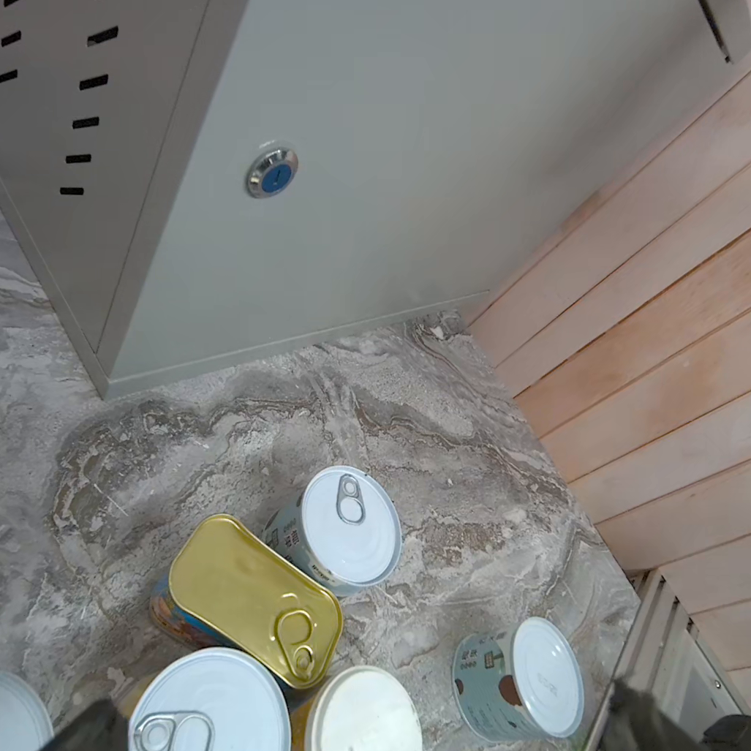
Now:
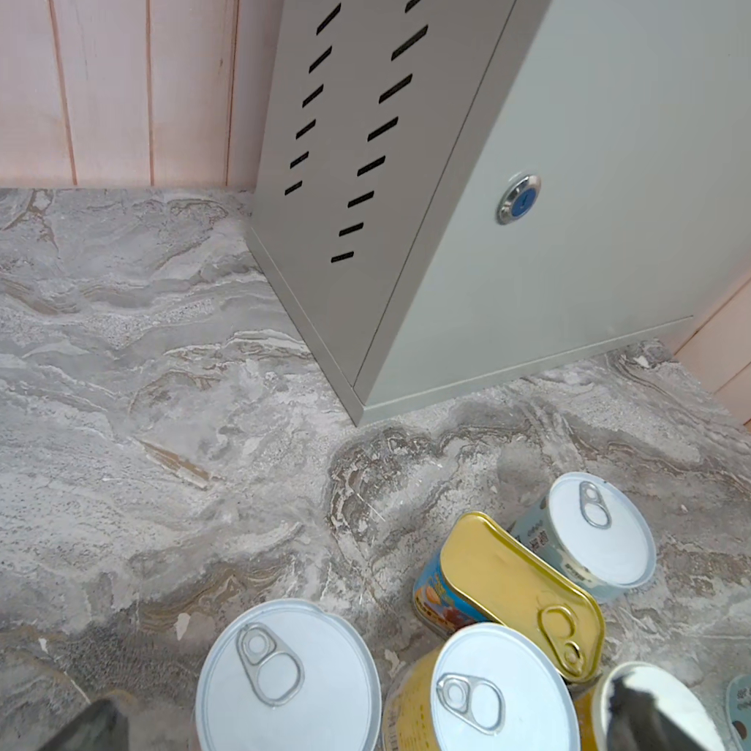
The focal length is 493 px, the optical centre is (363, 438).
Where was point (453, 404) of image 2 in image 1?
[232, 373]
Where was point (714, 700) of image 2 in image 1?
[444, 661]
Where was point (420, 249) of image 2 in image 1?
[152, 212]
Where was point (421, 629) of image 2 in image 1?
[157, 637]
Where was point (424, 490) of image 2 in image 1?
[183, 476]
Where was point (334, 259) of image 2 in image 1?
[64, 192]
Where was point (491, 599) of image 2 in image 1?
[221, 613]
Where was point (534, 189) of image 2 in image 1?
[288, 165]
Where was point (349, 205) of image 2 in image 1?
[75, 130]
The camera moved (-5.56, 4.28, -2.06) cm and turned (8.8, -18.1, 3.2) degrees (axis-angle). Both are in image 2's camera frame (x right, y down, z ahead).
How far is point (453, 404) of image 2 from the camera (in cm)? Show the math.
Match in image 1: (232, 373)
Lens distortion: small
Corrected for the turn = (232, 373) rotated by (-8.8, 18.1, -3.2) degrees = (390, 453)
Parallax in x = 390 - 453 = -63 px
Pixels from centre = 390 - 363 = 27 px
Depth = (focal length × move right - pixels from centre × move ahead) / parallax = (493 × (-5.56) - 27 × (-2.06)) / (-63) = (-2741.08 - (-55.62)) / (-63) = -2685.46 / (-63) = 42.6 cm
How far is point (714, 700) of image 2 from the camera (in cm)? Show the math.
Match in image 1: (444, 661)
Lens distortion: small, but non-square pixels can throw off triangulation
Estimated depth ≈ 33.9 cm
